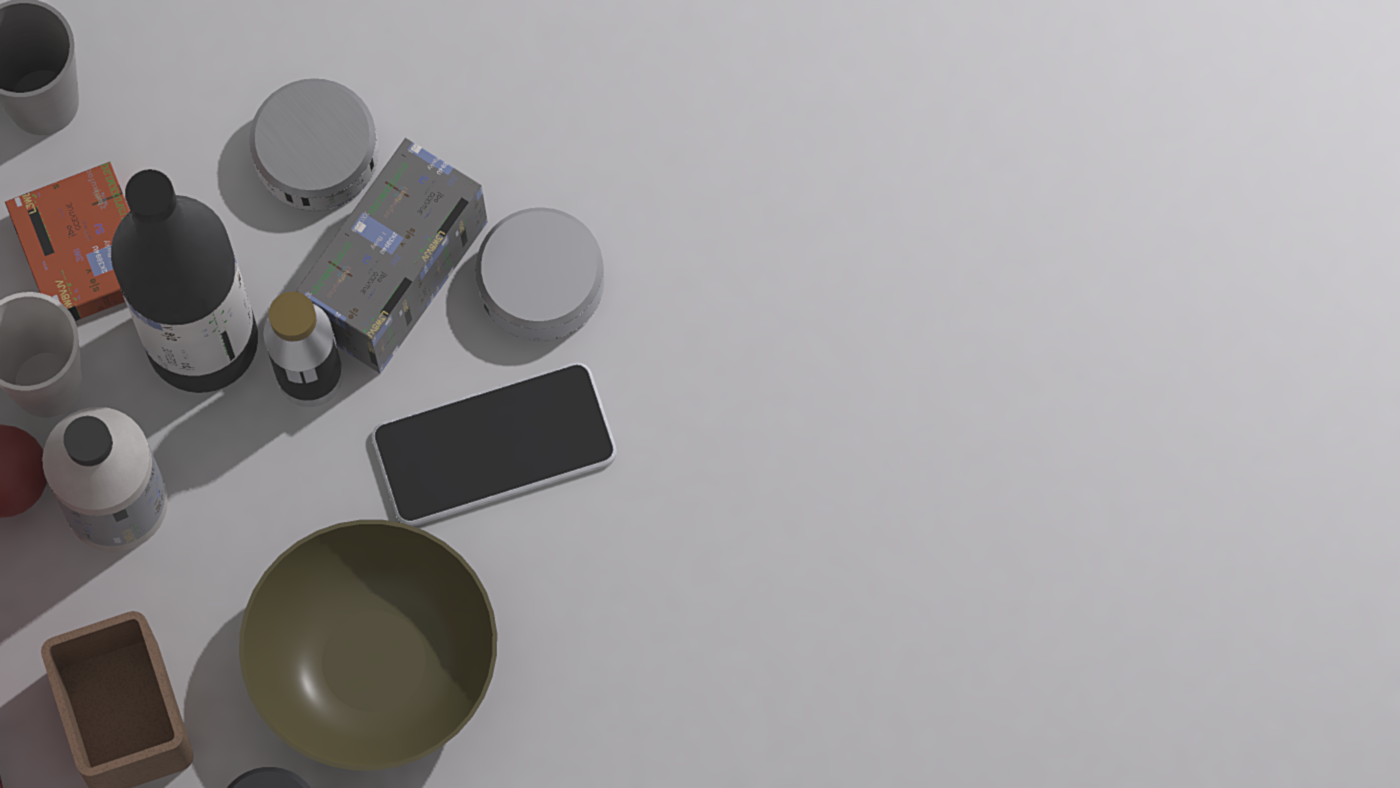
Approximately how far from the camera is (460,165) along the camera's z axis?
11.390 feet

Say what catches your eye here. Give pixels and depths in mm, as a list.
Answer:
- bowl (368, 644): 3372 mm

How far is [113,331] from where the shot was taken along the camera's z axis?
3.441 metres

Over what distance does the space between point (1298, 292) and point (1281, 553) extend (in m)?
0.182

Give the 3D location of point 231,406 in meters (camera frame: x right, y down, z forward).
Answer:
(-0.313, 0.008, 3.425)

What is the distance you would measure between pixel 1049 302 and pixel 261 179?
536mm

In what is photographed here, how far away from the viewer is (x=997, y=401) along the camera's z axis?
341.8 centimetres

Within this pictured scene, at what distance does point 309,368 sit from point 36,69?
0.318 meters

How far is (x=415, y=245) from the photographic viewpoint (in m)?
3.374

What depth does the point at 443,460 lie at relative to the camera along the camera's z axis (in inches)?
133.99

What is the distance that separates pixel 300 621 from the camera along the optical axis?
3370 mm

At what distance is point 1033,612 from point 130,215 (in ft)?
2.122

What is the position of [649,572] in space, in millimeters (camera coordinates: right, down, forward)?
(-33, 118, 3388)

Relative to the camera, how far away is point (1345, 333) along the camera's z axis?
134.98 inches

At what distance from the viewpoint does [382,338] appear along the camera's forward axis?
3.379 meters
